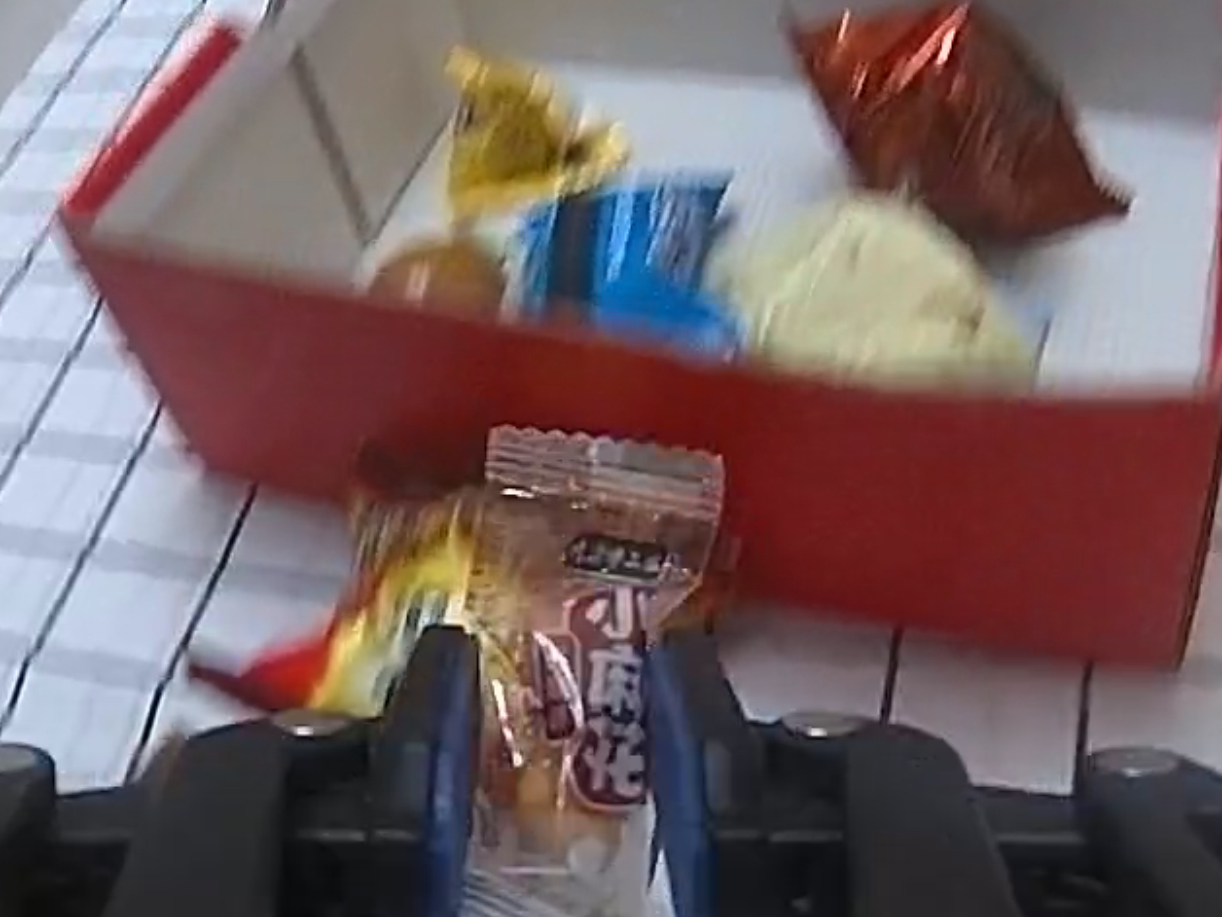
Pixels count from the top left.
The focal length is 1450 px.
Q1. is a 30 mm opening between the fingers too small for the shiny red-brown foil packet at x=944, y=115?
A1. Yes

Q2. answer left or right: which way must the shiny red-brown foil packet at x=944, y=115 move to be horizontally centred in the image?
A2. Left

